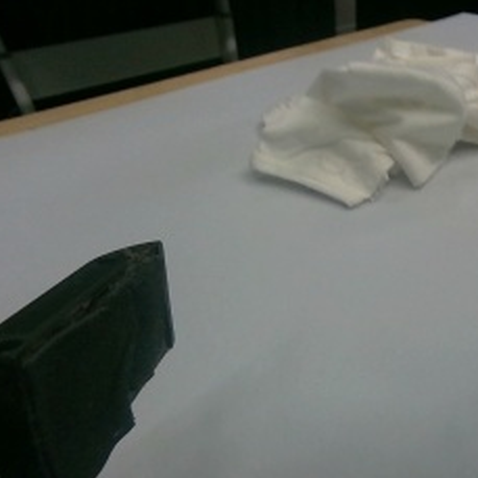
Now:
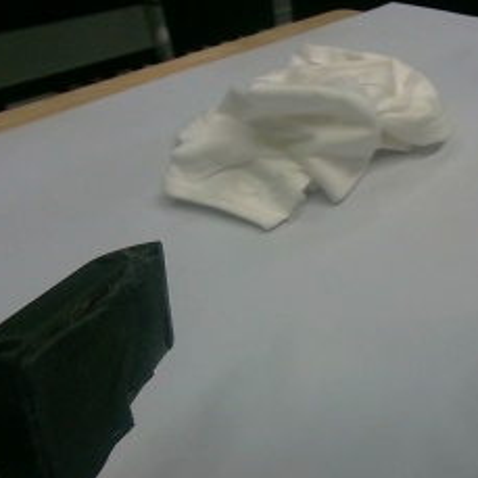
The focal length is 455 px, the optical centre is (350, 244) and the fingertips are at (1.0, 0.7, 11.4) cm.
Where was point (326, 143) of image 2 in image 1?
[412, 127]
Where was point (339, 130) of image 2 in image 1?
[426, 115]
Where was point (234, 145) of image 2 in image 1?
[322, 125]
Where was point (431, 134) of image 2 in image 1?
out of view
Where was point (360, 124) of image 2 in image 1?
[447, 109]
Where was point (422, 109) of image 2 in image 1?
out of view
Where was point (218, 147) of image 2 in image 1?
[305, 126]
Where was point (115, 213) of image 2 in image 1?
[204, 185]
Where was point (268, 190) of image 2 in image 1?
[352, 171]
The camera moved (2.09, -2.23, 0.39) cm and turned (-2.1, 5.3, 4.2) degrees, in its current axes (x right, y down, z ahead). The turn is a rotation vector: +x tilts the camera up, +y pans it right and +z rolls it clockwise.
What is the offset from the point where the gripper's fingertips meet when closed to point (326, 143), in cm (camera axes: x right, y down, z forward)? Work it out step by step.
Same point in image 1: (412, 127)
Lens distortion: small
With the camera's turn undone = (412, 127) rotated by (2.1, -5.3, -4.2) degrees = (361, 107)
Disparity in y = 107 − 143 = -36 px
Pixels from centre = 107 − 244 = -137 px
Depth = (focal length × move down − pixels from centre × move ahead) ÷ disparity = (455 × (-2.23) − (-137) × 0.39) ÷ (-36) = (-1014.65 − (-53.43)) ÷ (-36) = -961.22 ÷ (-36) = 26.7 cm
Right of the camera = (x − centre x) × depth ÷ focal length = (326 − 350) × 26.7 ÷ 455 = -1.4 cm
Down from the camera = (y − centre y) × depth ÷ focal length = (143 − 244) × 26.7 ÷ 455 = -5.9 cm
Offset = (right, down, depth) − fingertips = (-1.4, -5.9, 26.7) − (1.0, 0.7, 11.4) = (-2.4, -6.6, 15.3) cm
Would closing now pinch that exact spot? no
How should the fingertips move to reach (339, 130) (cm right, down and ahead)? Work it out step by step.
Same point in image 1: (426, 115)
Lens distortion: small
With the camera's turn undone = (426, 115) rotated by (2.1, -5.3, -4.2) degrees = (374, 94)
Disparity in y = 94 − 130 = -36 px
Pixels from centre = 94 − 244 = -150 px
Depth = (focal length × move down − pixels from centre × move ahead) ÷ disparity = (455 × (-2.23) − (-150) × 0.39) ÷ (-36) = (-1014.65 − (-58.5)) ÷ (-36) = -956.15 ÷ (-36) = 26.6 cm
Right of the camera = (x − centre x) × depth ÷ focal length = (339 − 350) × 26.6 ÷ 455 = -0.6 cm
Down from the camera = (y − centre y) × depth ÷ focal length = (130 − 244) × 26.6 ÷ 455 = -6.7 cm
Offset = (right, down, depth) − fingertips = (-0.6, -6.7, 26.6) − (1.0, 0.7, 11.4) = (-1.6, -7.4, 15.2) cm
Would closing now pinch that exact spot? no
